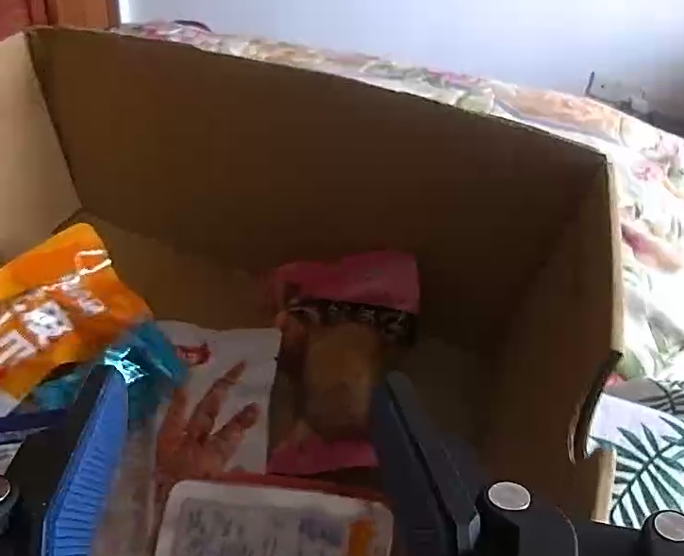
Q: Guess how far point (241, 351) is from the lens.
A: 25.6 centimetres.
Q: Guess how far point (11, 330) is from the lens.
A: 22.3 centimetres.
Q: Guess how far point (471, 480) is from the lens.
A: 8.4 centimetres.
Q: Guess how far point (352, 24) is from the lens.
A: 183.5 centimetres.
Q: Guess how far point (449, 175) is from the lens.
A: 23.9 centimetres.
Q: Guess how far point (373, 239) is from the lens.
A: 27.3 centimetres.
